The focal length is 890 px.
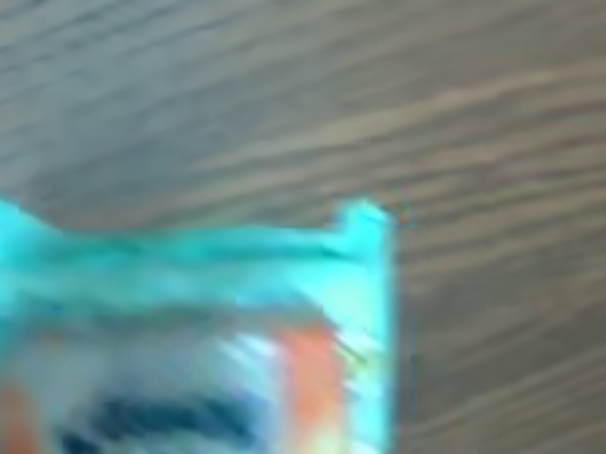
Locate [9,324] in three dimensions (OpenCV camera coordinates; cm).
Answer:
(-4.9, 1.6, 14.0)

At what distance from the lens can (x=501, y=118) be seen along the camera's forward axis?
0.916 feet

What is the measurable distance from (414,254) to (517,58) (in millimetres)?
66

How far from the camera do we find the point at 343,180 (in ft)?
0.875

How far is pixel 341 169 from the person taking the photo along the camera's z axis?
267 mm

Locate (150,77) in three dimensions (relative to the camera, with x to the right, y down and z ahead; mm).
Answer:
(-44, -43, 254)

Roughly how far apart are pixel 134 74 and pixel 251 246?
115 mm

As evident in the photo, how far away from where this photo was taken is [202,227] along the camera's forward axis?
256mm

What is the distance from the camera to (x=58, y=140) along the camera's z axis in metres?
0.247

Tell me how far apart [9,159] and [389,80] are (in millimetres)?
113

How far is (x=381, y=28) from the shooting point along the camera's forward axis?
271 millimetres

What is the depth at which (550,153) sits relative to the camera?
11.13 inches

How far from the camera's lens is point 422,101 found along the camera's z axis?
0.897 feet

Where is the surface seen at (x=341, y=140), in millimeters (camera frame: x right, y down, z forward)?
(10, -25, 267)

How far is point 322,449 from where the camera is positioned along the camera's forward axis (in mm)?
126

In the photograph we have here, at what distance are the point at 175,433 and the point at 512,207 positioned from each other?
0.587ft
